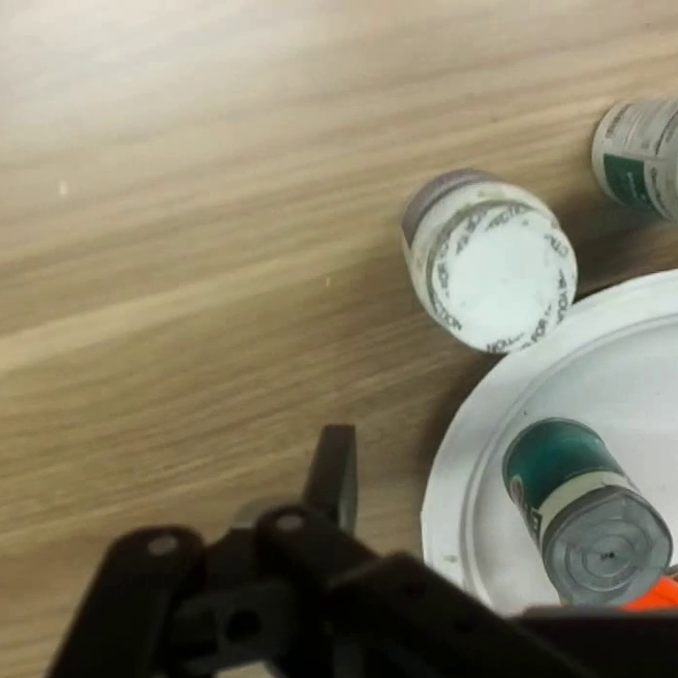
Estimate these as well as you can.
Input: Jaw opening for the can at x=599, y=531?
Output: That'd be about 0.039 m.
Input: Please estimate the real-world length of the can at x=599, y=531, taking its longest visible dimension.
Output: I'd put the can at x=599, y=531 at 0.075 m.
